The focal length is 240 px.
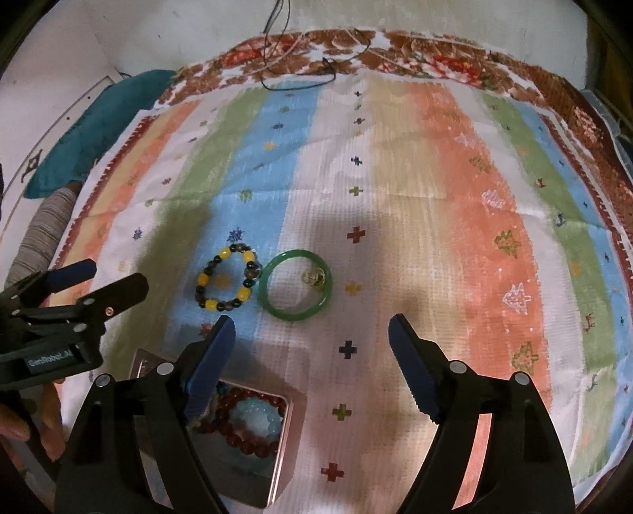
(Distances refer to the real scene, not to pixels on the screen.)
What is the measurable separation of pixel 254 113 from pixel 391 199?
0.343m

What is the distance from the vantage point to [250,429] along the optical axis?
0.172 metres

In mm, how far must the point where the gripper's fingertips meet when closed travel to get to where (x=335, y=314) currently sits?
90

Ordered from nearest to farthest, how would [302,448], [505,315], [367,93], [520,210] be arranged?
[302,448], [505,315], [520,210], [367,93]

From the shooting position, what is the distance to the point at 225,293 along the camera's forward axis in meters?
0.245

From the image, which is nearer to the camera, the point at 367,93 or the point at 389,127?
the point at 389,127

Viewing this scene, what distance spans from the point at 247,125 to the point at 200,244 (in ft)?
0.855

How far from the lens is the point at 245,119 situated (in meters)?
0.411

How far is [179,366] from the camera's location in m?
0.073

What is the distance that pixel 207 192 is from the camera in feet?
1.067

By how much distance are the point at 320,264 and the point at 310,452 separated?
0.179 m

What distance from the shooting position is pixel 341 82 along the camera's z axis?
0.445 metres

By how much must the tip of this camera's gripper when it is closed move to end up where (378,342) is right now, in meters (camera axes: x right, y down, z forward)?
(0.053, 0.037, 0.068)

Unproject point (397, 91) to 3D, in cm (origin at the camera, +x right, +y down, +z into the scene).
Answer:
(17.3, -35.2, 40.4)

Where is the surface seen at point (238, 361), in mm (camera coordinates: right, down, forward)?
(-74, 98, 209)

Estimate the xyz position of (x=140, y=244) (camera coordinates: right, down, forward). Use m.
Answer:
(-0.262, -0.020, 0.295)

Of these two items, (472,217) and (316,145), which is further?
(316,145)

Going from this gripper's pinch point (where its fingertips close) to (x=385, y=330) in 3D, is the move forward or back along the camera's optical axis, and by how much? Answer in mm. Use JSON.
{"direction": "forward", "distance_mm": 72}

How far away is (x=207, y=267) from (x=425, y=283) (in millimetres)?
236

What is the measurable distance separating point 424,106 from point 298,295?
42.6 centimetres

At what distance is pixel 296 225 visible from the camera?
0.884ft

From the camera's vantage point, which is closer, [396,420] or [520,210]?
[396,420]

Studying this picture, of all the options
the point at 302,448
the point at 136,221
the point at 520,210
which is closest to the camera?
the point at 302,448

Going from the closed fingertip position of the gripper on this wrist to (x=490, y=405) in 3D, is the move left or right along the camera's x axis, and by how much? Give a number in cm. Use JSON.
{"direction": "right", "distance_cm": 6.0}

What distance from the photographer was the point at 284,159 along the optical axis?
32.6 centimetres

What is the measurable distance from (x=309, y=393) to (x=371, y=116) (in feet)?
1.348

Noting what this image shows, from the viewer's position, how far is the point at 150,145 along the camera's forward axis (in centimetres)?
45.4
